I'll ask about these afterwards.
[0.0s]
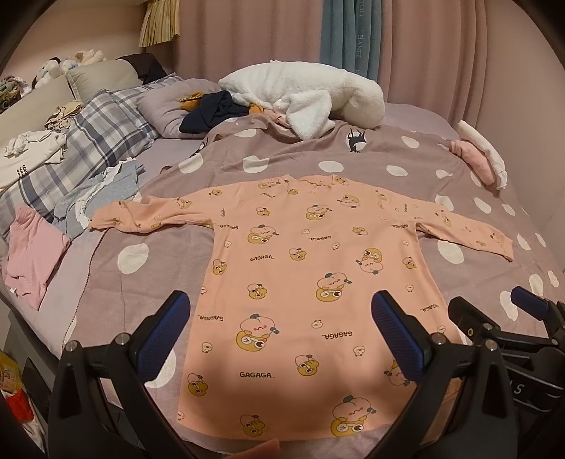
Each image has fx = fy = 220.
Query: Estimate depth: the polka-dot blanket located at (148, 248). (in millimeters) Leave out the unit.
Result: 304
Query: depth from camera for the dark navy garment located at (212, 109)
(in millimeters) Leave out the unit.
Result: 612
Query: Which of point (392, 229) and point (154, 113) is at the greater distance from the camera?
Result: point (154, 113)
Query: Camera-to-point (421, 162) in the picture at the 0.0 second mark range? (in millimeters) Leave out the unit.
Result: 546
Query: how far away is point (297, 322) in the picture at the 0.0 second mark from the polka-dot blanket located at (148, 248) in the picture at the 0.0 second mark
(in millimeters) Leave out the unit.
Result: 258
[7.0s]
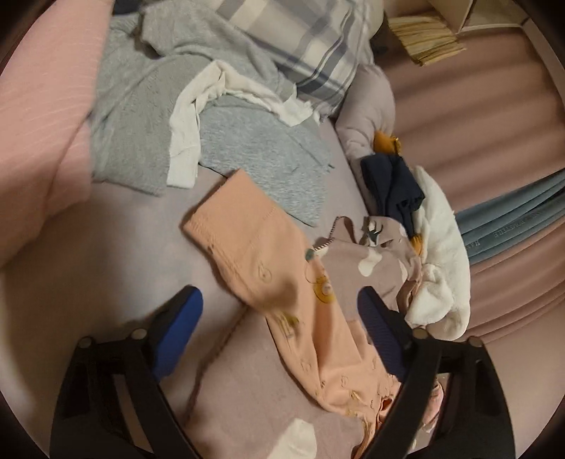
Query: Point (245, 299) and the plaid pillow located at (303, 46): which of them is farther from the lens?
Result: plaid pillow located at (303, 46)
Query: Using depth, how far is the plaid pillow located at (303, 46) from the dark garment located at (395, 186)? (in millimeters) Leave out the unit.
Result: 403
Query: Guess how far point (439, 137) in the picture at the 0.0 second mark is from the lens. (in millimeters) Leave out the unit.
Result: 642
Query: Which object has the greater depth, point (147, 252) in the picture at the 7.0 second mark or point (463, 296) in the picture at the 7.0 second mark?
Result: point (463, 296) in the picture at the 7.0 second mark
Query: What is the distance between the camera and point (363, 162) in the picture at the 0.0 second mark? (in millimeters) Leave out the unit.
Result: 535
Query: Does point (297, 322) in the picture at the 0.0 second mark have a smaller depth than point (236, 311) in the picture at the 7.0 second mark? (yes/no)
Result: no
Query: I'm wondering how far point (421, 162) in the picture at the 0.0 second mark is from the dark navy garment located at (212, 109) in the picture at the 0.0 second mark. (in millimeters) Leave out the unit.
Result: 690
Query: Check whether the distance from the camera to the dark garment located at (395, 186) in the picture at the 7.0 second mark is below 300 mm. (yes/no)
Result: no
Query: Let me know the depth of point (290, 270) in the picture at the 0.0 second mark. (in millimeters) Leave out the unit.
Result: 282
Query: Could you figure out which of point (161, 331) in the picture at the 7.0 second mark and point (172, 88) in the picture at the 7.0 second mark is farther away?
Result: point (172, 88) in the picture at the 7.0 second mark
